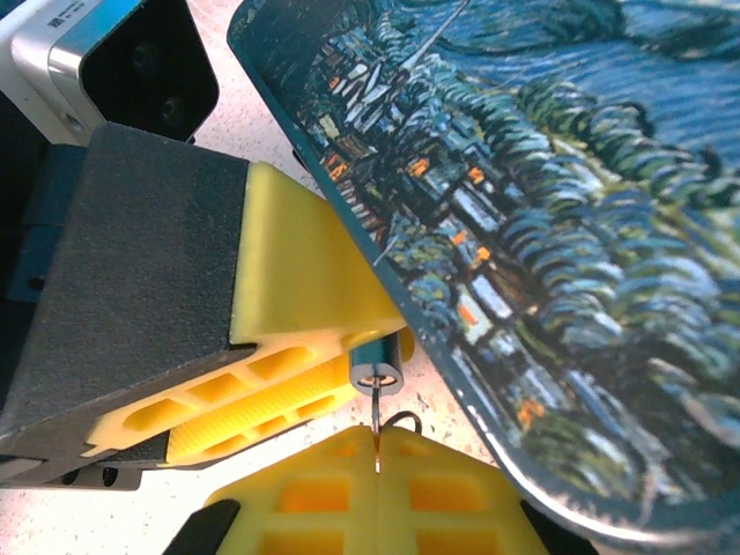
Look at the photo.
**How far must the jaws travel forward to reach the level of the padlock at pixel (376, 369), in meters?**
0.005

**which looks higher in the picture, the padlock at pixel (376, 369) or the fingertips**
The padlock at pixel (376, 369)

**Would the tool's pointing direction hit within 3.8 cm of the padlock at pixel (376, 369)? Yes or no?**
Yes

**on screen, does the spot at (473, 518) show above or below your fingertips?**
Below

